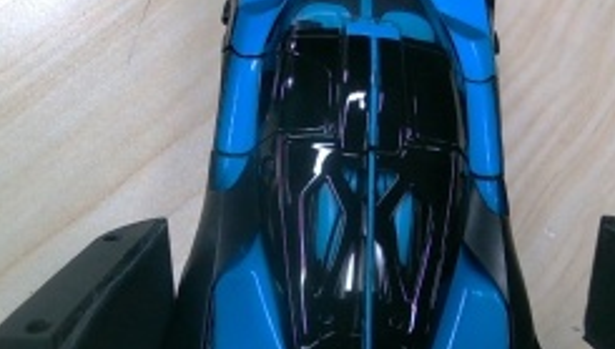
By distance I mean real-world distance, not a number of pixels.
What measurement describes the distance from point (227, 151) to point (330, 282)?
29mm

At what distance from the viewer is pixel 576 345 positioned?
0.124 metres

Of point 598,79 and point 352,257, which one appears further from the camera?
point 598,79

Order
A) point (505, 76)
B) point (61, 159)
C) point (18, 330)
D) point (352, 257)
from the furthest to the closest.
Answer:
point (505, 76) → point (61, 159) → point (352, 257) → point (18, 330)

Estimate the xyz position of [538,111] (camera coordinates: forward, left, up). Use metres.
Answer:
(0.154, -0.066, 0.018)

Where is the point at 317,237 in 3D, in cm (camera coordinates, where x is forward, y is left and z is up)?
(8.5, -0.2, -1.0)

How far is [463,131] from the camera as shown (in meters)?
0.096

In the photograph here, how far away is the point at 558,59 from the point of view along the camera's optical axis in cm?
16.3

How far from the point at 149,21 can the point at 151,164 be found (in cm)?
4.5

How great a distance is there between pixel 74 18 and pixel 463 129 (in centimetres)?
11.5

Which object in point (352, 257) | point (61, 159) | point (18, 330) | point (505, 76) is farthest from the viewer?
point (505, 76)

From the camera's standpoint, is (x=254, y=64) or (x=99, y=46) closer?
(x=254, y=64)

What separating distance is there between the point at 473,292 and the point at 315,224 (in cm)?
2.8

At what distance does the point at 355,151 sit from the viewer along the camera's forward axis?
8.9 centimetres

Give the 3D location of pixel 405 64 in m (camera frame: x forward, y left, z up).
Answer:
(0.097, -0.017, 0.019)

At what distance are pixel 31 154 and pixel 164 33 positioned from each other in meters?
0.048

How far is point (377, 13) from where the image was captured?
0.103m

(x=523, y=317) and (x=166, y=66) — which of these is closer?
(x=523, y=317)

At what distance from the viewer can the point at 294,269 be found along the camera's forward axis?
0.085 m

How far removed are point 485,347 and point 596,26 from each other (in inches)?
5.13

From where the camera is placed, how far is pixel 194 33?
0.513 ft

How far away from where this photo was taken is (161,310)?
8.7 cm

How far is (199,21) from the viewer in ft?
0.521
